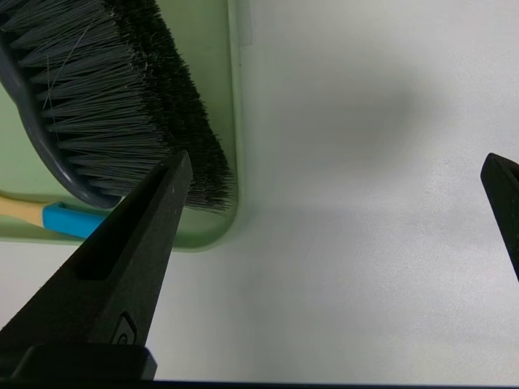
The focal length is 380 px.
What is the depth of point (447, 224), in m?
0.203
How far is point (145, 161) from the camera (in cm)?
16.1
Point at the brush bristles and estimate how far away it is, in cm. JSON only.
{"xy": [112, 87], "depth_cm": 15.8}
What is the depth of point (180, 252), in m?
0.223
